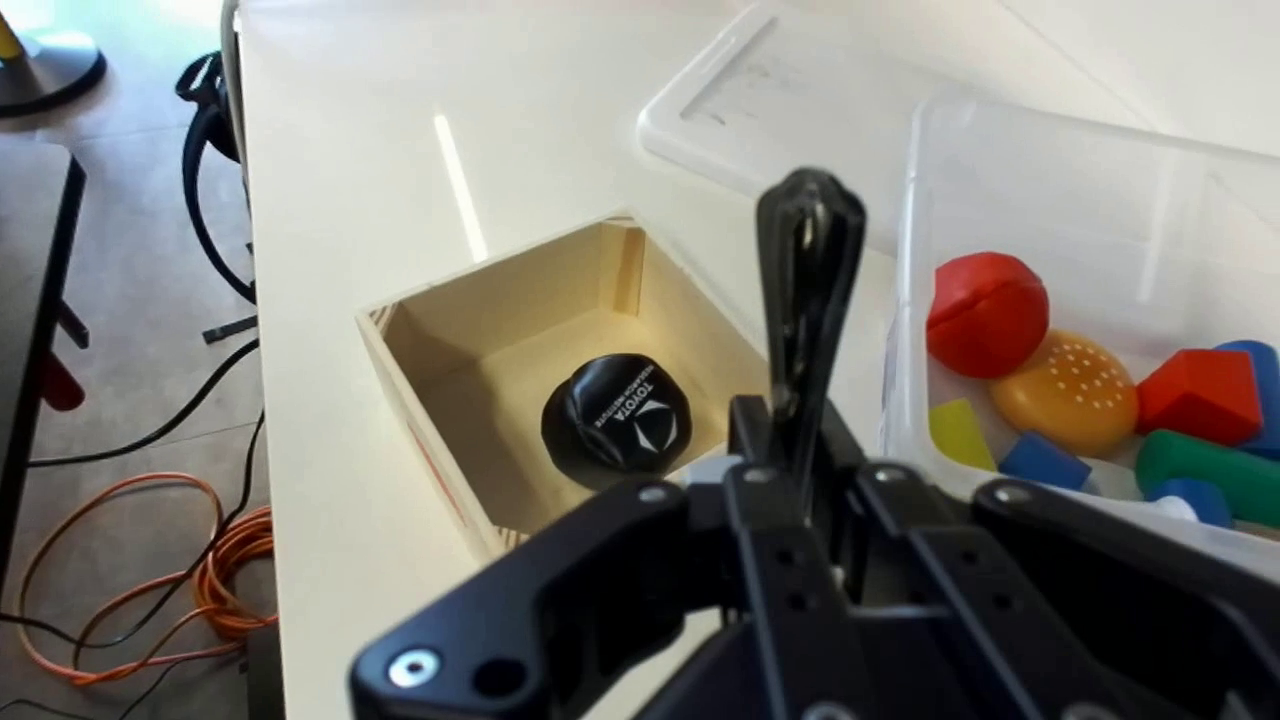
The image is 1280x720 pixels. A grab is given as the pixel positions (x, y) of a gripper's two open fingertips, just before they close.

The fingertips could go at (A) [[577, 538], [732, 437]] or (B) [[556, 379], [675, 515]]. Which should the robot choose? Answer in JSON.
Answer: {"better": "B", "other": "slips"}

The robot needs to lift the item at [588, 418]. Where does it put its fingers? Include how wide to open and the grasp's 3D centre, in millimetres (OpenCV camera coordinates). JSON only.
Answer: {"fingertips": [[515, 428], [715, 435]], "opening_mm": 85, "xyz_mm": [-12, 29, 309]}

